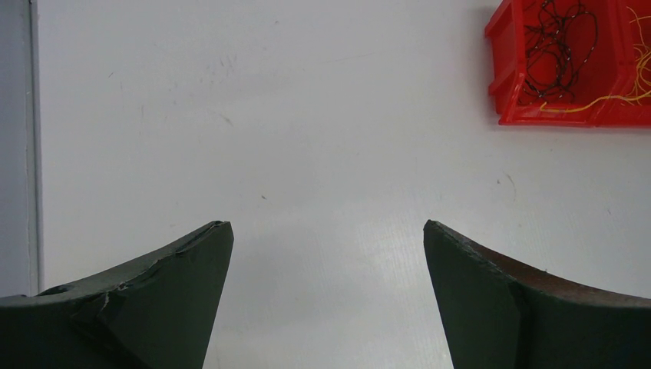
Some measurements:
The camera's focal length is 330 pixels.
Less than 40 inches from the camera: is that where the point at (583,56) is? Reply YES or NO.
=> YES
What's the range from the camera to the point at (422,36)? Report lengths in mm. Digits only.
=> 474
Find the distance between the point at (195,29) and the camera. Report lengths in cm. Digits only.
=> 48.8
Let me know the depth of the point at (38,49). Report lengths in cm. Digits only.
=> 49.3
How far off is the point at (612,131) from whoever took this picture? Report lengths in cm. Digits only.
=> 44.0
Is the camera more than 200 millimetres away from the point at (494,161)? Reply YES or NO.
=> YES
